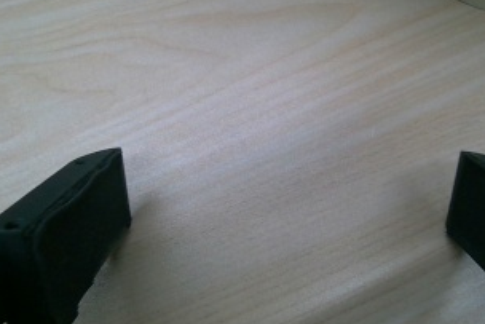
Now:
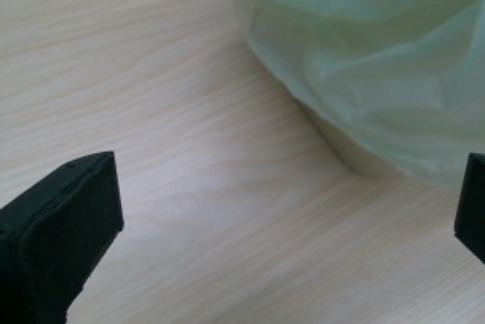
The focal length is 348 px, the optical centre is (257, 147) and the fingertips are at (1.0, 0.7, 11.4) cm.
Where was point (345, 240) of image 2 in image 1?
[446, 85]
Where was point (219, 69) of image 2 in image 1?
out of view
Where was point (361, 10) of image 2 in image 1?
out of view
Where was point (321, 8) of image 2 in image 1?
out of view
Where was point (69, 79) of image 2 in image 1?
out of view
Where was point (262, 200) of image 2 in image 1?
[318, 27]
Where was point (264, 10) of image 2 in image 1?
out of view
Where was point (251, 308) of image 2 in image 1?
[294, 162]
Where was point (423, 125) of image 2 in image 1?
out of view
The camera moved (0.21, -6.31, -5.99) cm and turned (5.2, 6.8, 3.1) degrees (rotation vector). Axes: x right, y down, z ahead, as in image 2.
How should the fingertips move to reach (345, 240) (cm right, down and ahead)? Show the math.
In image 1: (446, 85)
Lens distortion: small
Without the rotation = (446, 85) rotated by (-5.2, -6.8, -3.1) degrees = (391, 111)
Parallax in y = 111 - 240 = -129 px
Pixels from centre = 111 - 147 = -36 px
Depth = (focal length * move down - pixels from centre * move ahead) / parallax = (348 * (-6.31) - (-36) * (-5.99)) / (-129) = (-2195.88 - 215.64) / (-129) = -2411.52 / (-129) = 18.7 cm
Right of the camera = (x - centre x) * depth / focal length = (345 - 257) * 18.7 / 348 = 4.7 cm
Down from the camera = (y - centre y) * depth / focal length = (240 - 147) * 18.7 / 348 = 5.0 cm
Offset = (right, down, depth) - fingertips = (4.7, 5.0, 18.7) - (1.0, 0.7, 11.4) = (3.7, 4.3, 7.3) cm
Between the fingers? no
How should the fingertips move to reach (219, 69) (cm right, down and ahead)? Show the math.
In image 1: out of view, so can't triangulate
Depth by eye ~ 24.3 cm
Right of the camera = (x - centre x) * depth / focal length = (219 - 257) * 24.3 / 348 = -2.7 cm
Down from the camera = (y - centre y) * depth / focal length = (69 - 147) * 24.3 / 348 = -5.4 cm
Offset = (right, down, depth) - fingertips = (-2.7, -5.4, 24.3) - (1.0, 0.7, 11.4) = (-3.7, -6.1, 12.9) cm
Between the fingers? no
